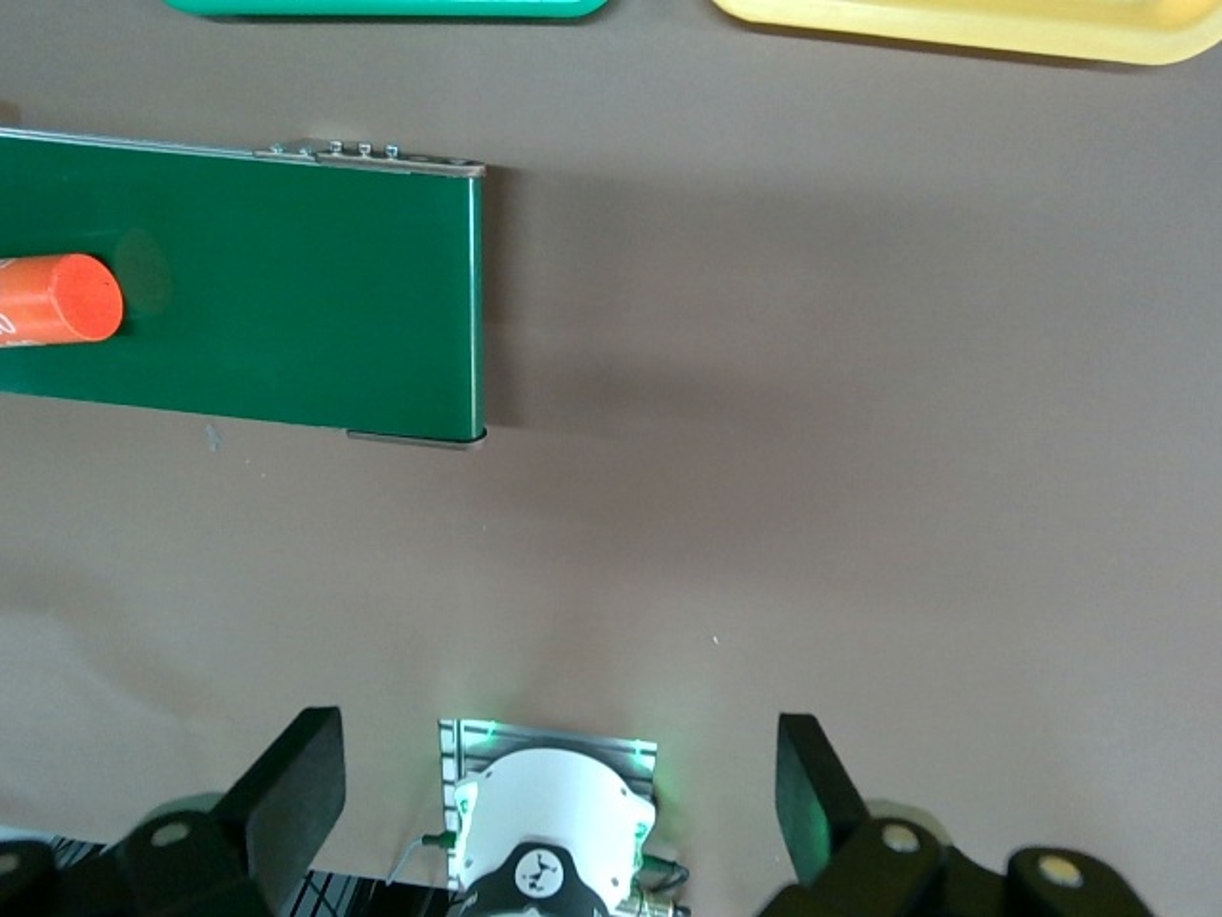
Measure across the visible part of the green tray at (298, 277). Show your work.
True size ≈ 15.0 cm
Edge pixels: (237, 414), (247, 151)
Size in pixels = √((247 - 237)² + (414 - 151)²) = 263 px
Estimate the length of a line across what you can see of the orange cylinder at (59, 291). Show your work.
True size ≈ 4.4 cm
Edge pixels: (57, 257), (62, 342)
Size in pixels = √((62 - 57)² + (342 - 257)²) = 85 px
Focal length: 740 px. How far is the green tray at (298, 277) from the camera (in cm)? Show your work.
Distance = focal length · true size / size in pixels = 740 · 15.0 / 263 = 42.2 cm
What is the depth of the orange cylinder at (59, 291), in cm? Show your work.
Distance = focal length · true size / size in pixels = 740 · 4.4 / 85 = 38.3 cm
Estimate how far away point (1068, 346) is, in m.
0.450
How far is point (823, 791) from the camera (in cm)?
11.7
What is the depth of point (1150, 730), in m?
0.600
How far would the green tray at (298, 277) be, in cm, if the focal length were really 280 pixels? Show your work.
Distance = focal length · true size / size in pixels = 280 · 15.0 / 263 = 16.0 cm
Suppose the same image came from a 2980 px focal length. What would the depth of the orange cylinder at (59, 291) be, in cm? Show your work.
Distance = focal length · true size / size in pixels = 2980 · 4.4 / 85 = 154.3 cm
